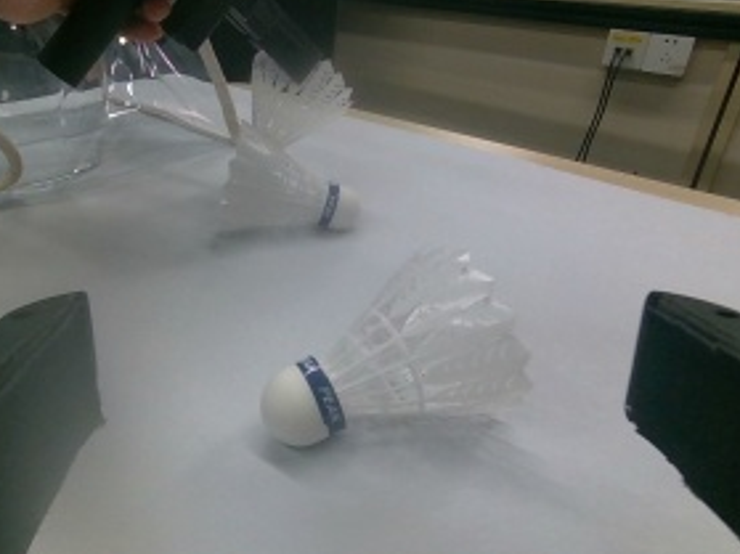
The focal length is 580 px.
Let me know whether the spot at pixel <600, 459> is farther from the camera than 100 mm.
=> yes
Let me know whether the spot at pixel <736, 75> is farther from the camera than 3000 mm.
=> no
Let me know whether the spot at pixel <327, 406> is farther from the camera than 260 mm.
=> no
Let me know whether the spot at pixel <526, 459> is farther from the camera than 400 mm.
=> no
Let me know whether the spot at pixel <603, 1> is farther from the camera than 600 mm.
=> yes
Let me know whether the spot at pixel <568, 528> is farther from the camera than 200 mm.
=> no
